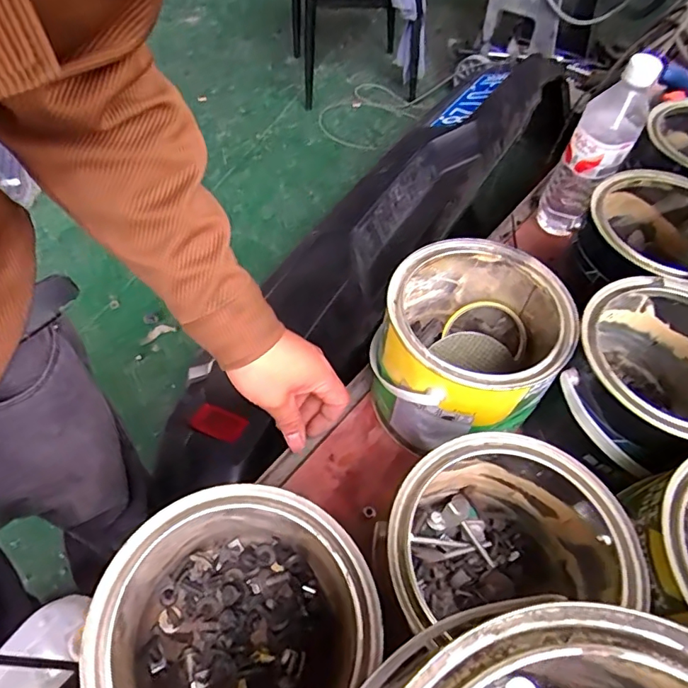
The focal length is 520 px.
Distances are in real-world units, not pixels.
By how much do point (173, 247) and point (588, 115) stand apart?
0.497 meters

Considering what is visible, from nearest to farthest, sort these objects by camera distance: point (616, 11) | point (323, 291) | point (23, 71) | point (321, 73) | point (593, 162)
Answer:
point (23, 71) → point (593, 162) → point (323, 291) → point (616, 11) → point (321, 73)

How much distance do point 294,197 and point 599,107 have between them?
1379 millimetres

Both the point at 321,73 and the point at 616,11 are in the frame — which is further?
the point at 321,73

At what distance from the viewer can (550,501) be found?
16.40 inches

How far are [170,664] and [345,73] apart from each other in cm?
231.1

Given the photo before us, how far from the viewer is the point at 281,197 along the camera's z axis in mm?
1867

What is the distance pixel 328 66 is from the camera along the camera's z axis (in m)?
2.256

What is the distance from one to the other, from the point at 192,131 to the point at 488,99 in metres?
1.170

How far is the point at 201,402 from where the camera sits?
3.221ft

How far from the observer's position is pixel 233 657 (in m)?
0.394

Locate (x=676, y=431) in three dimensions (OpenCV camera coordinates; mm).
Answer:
(249, 65, 388)

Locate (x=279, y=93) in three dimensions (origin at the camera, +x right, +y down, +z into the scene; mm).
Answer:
(-262, -1014, 2090)

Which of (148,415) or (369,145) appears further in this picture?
(369,145)

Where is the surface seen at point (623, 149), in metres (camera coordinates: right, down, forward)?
(0.319, -0.222, 0.590)

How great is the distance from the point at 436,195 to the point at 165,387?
0.859 meters

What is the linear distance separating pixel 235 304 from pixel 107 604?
0.230m

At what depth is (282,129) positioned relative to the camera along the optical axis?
2.026 meters

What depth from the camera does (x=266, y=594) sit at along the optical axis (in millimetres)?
419

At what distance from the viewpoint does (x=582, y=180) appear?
2.126ft

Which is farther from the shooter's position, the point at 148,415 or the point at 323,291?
the point at 148,415

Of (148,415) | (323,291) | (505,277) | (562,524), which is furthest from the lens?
(148,415)

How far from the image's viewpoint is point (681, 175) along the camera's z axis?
0.543 meters
